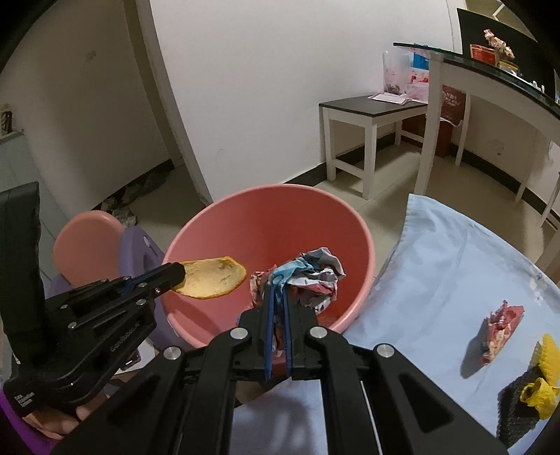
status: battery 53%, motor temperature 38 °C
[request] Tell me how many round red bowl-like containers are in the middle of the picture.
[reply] Just one.
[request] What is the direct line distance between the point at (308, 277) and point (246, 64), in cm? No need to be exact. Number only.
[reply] 83
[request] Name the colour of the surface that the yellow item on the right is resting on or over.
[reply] The yellow item is over a pale blue surface.
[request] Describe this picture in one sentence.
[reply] A black gripper reaches toward a round red container holding a crumpled patterned item, beside a pale blue surface with a few small objects on it, in a room with a stool and a dark-topped table.
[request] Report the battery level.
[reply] The battery level is 53%.
